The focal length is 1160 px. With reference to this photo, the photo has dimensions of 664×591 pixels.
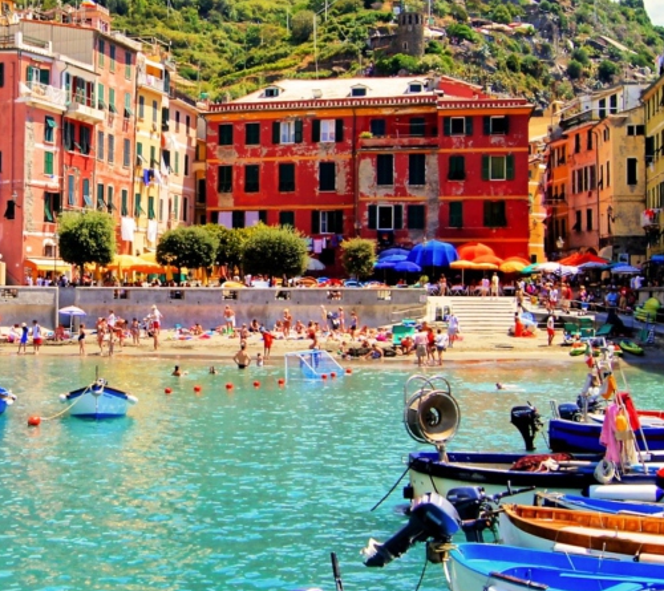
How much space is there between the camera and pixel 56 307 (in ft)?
177

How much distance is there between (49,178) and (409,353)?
2209 centimetres

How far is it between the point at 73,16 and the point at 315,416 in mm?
42134

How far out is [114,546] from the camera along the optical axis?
18.1 metres

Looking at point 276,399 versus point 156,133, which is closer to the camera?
point 276,399

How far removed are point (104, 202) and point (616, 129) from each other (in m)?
33.3

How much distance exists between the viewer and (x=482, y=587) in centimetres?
1419

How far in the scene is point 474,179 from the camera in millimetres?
65035

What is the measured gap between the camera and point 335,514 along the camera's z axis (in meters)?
20.4

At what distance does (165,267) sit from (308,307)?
36.8 feet

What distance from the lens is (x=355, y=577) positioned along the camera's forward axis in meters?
16.5

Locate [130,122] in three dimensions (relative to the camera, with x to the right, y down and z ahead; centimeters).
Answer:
(-1201, -1033, 6807)

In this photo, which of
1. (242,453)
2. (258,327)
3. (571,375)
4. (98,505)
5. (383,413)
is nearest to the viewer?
(98,505)

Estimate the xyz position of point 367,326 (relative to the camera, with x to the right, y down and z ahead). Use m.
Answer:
(1.63, 1.43, 55.03)

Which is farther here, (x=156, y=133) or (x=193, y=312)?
(x=156, y=133)

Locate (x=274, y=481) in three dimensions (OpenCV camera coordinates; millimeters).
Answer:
(-1182, 3763, 23607)

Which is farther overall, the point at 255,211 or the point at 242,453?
the point at 255,211

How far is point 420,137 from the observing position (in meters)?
65.7

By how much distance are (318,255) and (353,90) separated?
10018 mm

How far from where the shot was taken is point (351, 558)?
17.4m

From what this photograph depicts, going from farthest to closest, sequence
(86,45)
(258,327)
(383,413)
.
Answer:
1. (86,45)
2. (258,327)
3. (383,413)

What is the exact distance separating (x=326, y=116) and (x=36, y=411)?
36510 millimetres

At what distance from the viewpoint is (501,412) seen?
1358 inches
